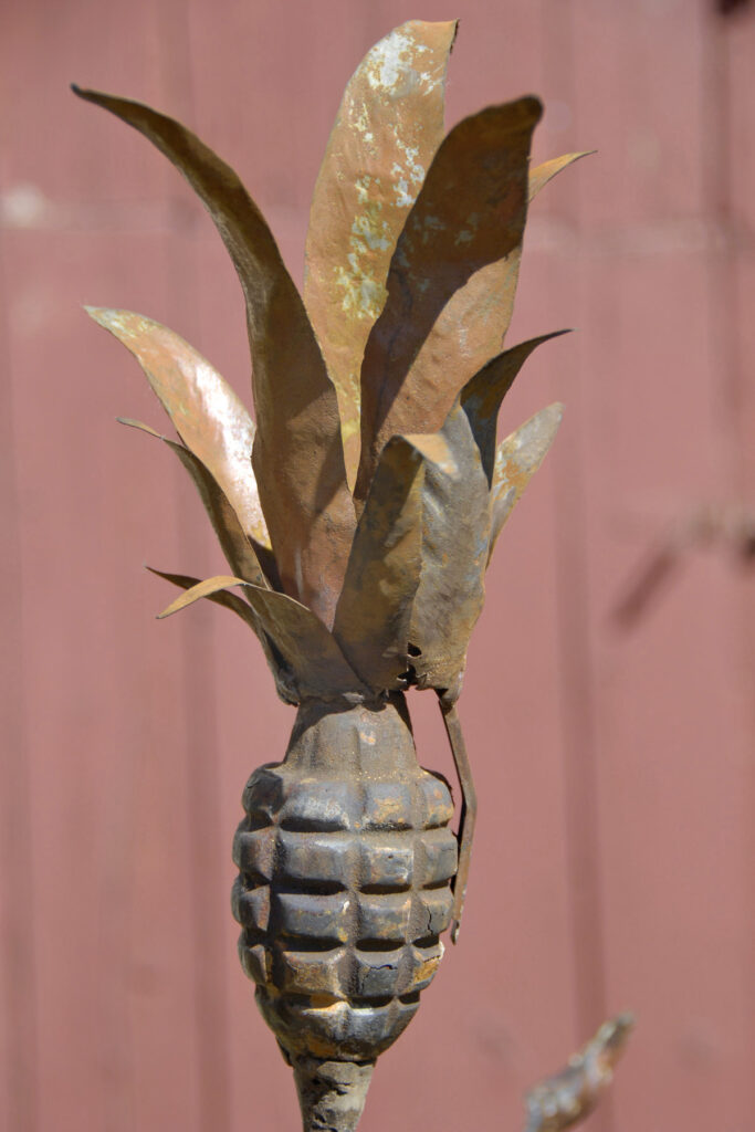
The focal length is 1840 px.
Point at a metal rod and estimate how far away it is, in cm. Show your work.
Location: (465, 809)
Edges: (454, 703), (457, 941)
Span in pixels = √((457 − 454)² + (941 − 703)²) = 238 px
Actual span ≈ 6.5 cm
Depth = focal length × actual span / span in pixels = 1840 × 6.5 / 238 = 50.3 cm
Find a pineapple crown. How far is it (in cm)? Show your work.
Location: (363, 383)
Edges: (334, 694), (402, 27)
Span in pixels = √((402 − 334)² + (694 − 27)²) = 670 px
Actual span ≈ 17.5 cm
Depth = focal length × actual span / span in pixels = 1840 × 17.5 / 670 = 48.1 cm
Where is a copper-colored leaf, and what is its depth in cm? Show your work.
Location: (275, 375)
Edges: (176, 122), (329, 619)
Span in pixels = √((329 − 176)² + (619 − 122)²) = 520 px
Actual span ≈ 13.3 cm
Depth = focal length × actual span / span in pixels = 1840 × 13.3 / 520 = 47.1 cm
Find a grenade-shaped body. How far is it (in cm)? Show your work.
Location: (342, 883)
Edges: (332, 1059), (356, 706)
Span in pixels = √((356 − 332)² + (1059 − 706)²) = 354 px
Actual span ≈ 9.0 cm
Depth = focal length × actual span / span in pixels = 1840 × 9.0 / 354 = 46.8 cm
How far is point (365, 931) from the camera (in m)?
0.460
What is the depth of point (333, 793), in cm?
46.9
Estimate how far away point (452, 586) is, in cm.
47.6
